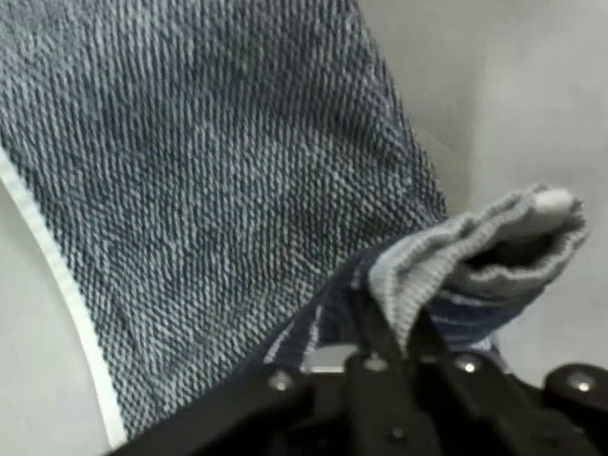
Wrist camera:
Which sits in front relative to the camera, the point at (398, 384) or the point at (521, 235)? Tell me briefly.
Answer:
The point at (398, 384) is nearer.
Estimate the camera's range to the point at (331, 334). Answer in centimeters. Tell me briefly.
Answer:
It's 16.1 cm away.
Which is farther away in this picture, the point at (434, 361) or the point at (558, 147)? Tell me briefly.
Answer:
Probably the point at (558, 147).
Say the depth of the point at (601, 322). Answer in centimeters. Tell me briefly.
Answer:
It's 35.1 cm away.
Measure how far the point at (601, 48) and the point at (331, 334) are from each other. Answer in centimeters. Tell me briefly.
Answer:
Around 22.6 cm, point to point.
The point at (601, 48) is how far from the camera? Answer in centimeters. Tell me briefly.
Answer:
It's 31.6 cm away.
